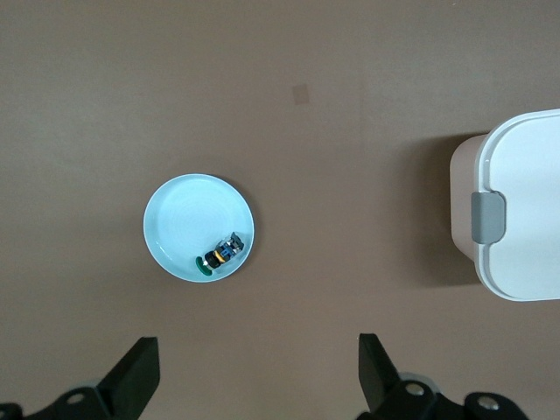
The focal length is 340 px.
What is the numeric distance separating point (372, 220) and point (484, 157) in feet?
0.676

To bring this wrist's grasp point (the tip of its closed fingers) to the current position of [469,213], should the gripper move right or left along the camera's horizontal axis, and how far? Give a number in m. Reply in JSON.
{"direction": "right", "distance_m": 0.255}

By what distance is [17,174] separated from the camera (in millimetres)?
573

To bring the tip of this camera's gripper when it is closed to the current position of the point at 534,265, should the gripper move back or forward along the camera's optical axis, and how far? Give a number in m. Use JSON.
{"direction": "forward", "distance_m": 0.256}

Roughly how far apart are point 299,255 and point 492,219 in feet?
0.965

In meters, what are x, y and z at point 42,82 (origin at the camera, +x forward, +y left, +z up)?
(0.546, 0.390, 0.213)

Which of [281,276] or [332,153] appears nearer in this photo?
[332,153]

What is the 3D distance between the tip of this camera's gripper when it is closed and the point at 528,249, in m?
0.403

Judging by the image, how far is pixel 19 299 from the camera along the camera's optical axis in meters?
0.613

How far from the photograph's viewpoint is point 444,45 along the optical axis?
522mm

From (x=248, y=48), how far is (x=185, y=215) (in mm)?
288

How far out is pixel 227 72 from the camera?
1.759 ft

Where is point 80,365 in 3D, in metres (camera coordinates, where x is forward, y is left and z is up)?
(0.633, 0.382, -0.286)

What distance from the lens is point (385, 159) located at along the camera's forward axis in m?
0.554

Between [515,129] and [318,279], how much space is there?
1.181 ft

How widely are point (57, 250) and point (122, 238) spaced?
4.78 inches

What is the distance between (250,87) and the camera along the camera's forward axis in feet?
1.769

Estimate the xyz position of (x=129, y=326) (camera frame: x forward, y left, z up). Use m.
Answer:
(0.617, 0.280, -0.207)

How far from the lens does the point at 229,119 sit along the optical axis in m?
0.549

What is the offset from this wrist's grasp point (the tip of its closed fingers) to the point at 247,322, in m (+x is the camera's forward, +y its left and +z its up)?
(0.445, 0.054, -0.133)

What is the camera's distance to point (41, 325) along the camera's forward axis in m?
0.621

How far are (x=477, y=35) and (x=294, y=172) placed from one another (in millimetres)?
352

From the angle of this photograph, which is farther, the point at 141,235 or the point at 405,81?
the point at 141,235

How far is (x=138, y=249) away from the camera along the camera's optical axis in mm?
591

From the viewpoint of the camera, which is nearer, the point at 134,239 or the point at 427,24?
the point at 427,24
